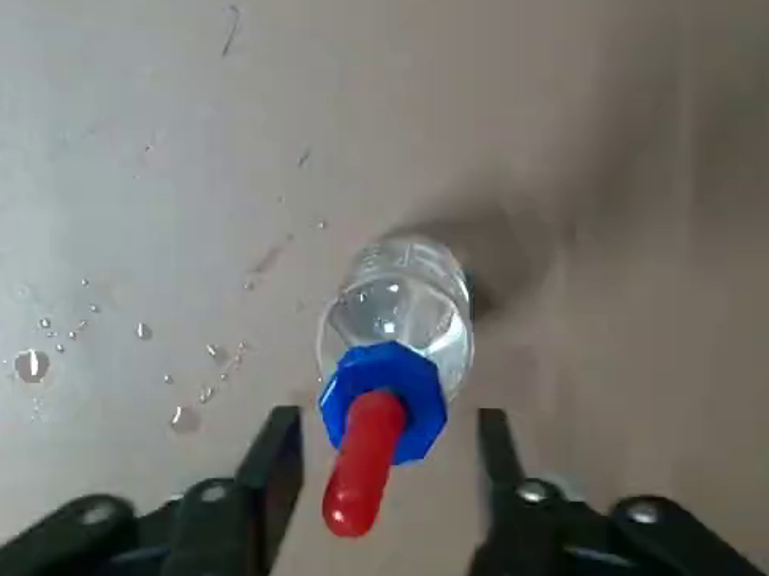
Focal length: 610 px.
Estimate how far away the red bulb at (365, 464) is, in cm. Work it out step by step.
Actual size: about 1.3 cm
Opposite edges: (337, 455), (387, 471)
Apparent size = sqrt((387 - 337)^2 + (471 - 455)^2) = 52 px
Distance = focal length * actual size / apparent size = 610 * 1.3 / 52 = 15.2 cm
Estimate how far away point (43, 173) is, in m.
0.262
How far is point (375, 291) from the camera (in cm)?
21.0
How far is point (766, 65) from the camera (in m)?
0.250
